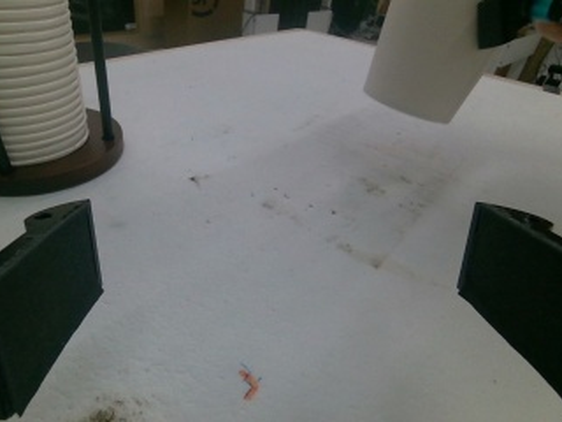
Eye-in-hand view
**Question:** Can you tell how far the small red scrap at (x=250, y=384) is from the camera?
(1) 134 mm
(2) 207 mm
**Answer:** 1

**Question:** At what distance from the camera does the spot at pixel (x=471, y=313) appear?
(1) 48 mm
(2) 93 mm
(3) 180 mm
(4) 25 mm
**Answer:** 3

**Question:** Need depth of the spot at pixel (x=404, y=234) from the camera.
(1) 106 mm
(2) 222 mm
**Answer:** 2

**Question:** the camera and the spot at pixel (x=415, y=141) less than 700 mm apart?
(1) Yes
(2) No
**Answer:** 1

**Question:** Please give distance of the small red scrap at (x=250, y=384) from the spot at pixel (x=362, y=357).
(1) 31 mm
(2) 46 mm
(3) 68 mm
(4) 21 mm
**Answer:** 2

**Question:** Estimate the depth separation of the spot at pixel (x=104, y=240) relative to the spot at pixel (x=362, y=357).
(1) 18 mm
(2) 29 mm
**Answer:** 2

**Question:** Compute the norm of the vector from the spot at pixel (x=404, y=234) to the spot at pixel (x=471, y=313).
(1) 40 mm
(2) 56 mm
**Answer:** 2

